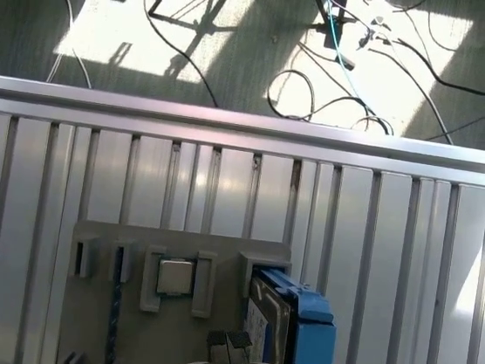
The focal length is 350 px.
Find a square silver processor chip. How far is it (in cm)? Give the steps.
Pixel: (175, 274)
Endpoints: (173, 295), (176, 259)
Size in pixels = √((176 - 173)² + (295 - 259)²) = 36 px
Physical size ≈ 3.3 cm
Distance = focal length × physical size / size in pixels = 350 × 3.3 / 36 = 32.1 cm
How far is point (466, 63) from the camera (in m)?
1.209
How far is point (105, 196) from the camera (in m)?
0.334
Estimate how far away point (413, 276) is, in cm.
33.9
